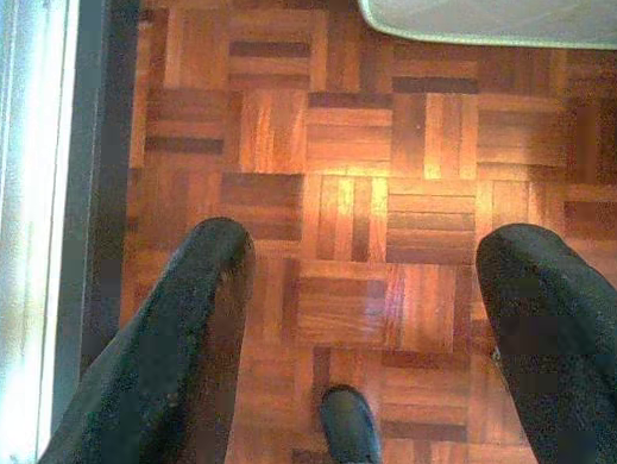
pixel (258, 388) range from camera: 67.6 centimeters
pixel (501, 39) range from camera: 63.7 centimeters
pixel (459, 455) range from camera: 64.2 centimeters
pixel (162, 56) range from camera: 70.8 centimeters
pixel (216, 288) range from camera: 7.8 centimeters
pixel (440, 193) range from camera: 66.0 centimeters
